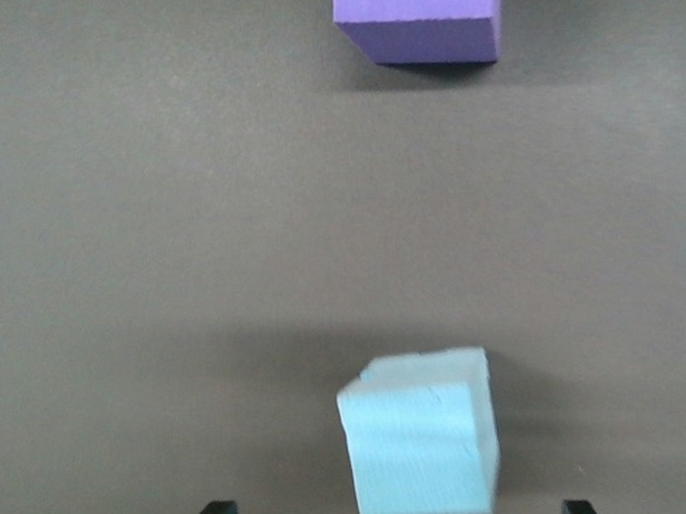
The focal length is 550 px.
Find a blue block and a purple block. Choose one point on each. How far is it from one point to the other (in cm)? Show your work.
Blue block: at (416, 416), depth ≈ 23.0 cm
Purple block: at (398, 22), depth ≈ 20.9 cm
Difference across the image ≈ 15.4 cm
Depth difference = 23.0 − 20.9 = 2.1 cm
Straight-line distance = √(difference across the image² + depth difference²) = √(15.4² + 2.1²) = 15.5 cm
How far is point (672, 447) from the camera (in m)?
0.277
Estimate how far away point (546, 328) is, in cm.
27.7
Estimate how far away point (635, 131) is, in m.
0.252
